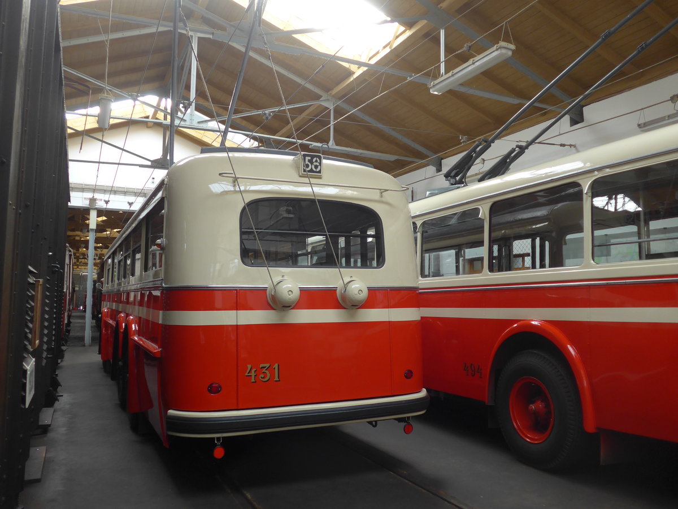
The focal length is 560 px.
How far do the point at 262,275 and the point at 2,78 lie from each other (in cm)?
219

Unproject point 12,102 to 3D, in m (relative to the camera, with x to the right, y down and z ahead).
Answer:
(-1.36, -0.63, 2.32)

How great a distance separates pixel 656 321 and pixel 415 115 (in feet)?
38.7

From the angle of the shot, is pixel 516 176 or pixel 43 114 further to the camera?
pixel 516 176

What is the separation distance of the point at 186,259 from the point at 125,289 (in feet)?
10.7

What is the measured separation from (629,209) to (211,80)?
15.5 meters

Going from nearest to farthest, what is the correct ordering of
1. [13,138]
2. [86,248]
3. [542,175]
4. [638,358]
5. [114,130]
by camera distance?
[13,138]
[638,358]
[542,175]
[114,130]
[86,248]

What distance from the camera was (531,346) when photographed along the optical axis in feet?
16.3

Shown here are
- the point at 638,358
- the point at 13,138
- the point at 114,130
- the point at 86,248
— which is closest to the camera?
the point at 13,138

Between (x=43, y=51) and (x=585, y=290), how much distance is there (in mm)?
4188

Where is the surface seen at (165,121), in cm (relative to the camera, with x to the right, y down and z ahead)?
(-452, -345, 1448)

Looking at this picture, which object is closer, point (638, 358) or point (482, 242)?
point (638, 358)

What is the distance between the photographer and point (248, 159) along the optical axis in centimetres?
432

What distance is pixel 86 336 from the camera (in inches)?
643

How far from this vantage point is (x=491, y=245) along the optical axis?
5.45 metres

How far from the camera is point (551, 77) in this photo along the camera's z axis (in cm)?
1173

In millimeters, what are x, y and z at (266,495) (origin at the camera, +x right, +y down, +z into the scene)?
(-530, 1774, 4098)

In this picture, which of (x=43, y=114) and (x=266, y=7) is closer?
(x=43, y=114)

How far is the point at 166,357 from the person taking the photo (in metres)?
3.97

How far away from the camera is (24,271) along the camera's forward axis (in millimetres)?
2834

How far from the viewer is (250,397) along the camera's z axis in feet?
13.0

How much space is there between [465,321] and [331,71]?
10.1 m

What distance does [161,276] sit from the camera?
427 cm
